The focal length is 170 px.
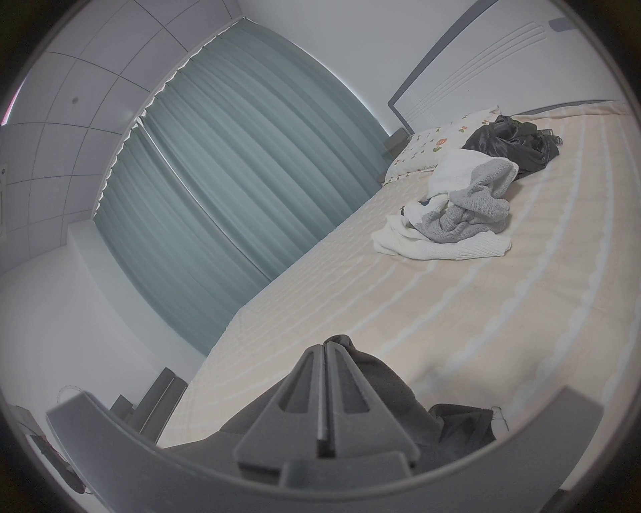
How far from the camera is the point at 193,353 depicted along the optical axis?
1.847 metres

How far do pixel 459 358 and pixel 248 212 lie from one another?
162.7 centimetres

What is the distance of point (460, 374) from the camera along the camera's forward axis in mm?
123

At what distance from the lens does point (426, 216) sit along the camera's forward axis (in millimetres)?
285

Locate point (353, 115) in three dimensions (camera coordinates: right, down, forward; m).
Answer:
(0.299, -1.277, 1.287)

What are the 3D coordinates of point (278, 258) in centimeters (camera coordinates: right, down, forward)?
(-38.3, 1.4, 158.4)

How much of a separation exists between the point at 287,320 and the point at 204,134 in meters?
1.803

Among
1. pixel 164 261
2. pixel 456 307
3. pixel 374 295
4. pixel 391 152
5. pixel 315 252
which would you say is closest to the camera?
pixel 456 307

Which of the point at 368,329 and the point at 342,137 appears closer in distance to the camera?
the point at 368,329

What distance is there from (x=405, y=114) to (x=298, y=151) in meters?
0.900

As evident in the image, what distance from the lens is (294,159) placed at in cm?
136.9

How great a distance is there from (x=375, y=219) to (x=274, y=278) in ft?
3.912

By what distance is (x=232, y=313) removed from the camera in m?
1.767

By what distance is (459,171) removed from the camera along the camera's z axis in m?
0.266

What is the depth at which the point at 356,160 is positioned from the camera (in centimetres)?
141.3

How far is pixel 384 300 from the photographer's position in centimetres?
30.0

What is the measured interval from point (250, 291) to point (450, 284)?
1.745 metres

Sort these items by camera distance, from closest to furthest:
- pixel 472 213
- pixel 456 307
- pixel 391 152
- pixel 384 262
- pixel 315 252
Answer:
pixel 456 307 → pixel 472 213 → pixel 384 262 → pixel 315 252 → pixel 391 152

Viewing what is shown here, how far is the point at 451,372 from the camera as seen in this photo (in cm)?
13.1

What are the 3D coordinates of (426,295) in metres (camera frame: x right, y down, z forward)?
(0.162, 0.059, 0.237)

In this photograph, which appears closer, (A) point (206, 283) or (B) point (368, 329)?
(B) point (368, 329)

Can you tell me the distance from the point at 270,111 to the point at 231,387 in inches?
74.09

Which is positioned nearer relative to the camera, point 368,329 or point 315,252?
point 368,329
